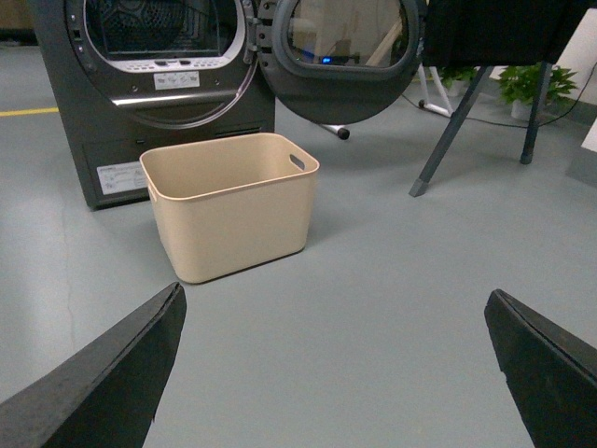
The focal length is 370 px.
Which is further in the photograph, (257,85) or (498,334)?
(257,85)

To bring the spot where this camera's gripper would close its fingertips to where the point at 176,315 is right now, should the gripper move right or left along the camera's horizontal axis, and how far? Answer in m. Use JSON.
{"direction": "left", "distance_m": 0.041}

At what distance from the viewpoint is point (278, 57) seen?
1032 mm

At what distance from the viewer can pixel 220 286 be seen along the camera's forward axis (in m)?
0.883

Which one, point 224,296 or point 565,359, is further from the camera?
point 224,296

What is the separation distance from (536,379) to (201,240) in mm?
774

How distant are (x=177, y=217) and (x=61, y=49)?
0.523m

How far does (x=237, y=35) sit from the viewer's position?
1036 mm

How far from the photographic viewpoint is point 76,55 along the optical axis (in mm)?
891

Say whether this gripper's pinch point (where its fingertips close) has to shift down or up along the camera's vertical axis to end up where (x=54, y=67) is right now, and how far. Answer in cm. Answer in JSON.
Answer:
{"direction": "up", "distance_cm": 40.7}

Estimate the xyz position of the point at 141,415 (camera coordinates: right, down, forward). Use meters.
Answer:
(-0.034, 0.041, 0.080)

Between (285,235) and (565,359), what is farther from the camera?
(285,235)

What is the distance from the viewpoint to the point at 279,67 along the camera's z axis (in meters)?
1.046

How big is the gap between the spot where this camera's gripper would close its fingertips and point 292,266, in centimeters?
85.9

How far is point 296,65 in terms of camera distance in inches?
41.10

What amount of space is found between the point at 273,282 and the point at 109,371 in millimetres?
844

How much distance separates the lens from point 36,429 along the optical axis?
0.055 metres

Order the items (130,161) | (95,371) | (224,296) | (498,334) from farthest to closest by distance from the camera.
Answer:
(130,161) → (224,296) → (498,334) → (95,371)

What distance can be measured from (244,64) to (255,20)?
0.388 ft

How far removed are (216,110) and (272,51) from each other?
0.227 metres

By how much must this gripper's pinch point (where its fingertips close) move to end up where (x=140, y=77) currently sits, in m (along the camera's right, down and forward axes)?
(-0.423, -0.417, 0.866)

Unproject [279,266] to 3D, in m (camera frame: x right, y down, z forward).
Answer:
(-0.048, 0.095, 0.955)

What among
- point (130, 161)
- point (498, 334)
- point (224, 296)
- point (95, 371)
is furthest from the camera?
point (130, 161)

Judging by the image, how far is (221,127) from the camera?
1.103 meters

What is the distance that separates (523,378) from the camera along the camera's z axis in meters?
0.086

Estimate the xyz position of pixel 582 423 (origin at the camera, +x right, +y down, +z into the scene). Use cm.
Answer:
(5.5, 3.7, 7.1)
